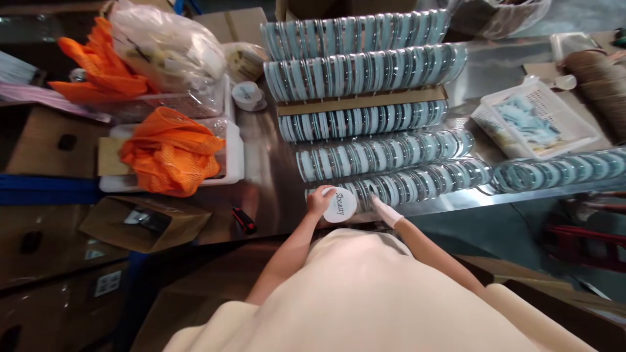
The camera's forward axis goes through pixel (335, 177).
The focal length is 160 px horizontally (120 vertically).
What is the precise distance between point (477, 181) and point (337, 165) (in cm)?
50.7

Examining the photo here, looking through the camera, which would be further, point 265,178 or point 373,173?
point 265,178

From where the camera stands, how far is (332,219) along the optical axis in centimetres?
51.2

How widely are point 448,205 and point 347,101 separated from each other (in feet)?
2.26

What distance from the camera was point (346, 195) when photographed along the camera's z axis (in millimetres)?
518

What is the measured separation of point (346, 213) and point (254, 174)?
491 mm

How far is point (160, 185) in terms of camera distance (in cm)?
44.5

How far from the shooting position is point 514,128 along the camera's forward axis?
592 mm

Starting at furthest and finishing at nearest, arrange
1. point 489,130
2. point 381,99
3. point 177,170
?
1. point 489,130
2. point 381,99
3. point 177,170

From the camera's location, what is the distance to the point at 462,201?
66.0 centimetres

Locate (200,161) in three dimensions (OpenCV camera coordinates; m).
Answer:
(-0.461, -0.071, 0.529)

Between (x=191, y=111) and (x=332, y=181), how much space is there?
1.963 ft

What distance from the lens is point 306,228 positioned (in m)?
0.42

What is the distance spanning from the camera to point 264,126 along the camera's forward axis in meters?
0.94

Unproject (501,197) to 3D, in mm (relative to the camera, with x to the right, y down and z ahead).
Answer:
(692, 111, 649)

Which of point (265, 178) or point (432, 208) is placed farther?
point (265, 178)

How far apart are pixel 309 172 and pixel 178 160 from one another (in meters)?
0.39

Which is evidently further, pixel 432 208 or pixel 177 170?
pixel 432 208

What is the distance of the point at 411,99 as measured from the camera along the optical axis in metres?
0.60

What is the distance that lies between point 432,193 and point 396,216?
0.658 feet

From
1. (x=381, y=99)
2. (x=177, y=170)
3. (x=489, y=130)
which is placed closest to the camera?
(x=177, y=170)

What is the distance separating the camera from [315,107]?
58.9 centimetres

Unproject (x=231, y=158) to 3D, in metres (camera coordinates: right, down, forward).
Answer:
(-0.356, -0.087, 0.529)
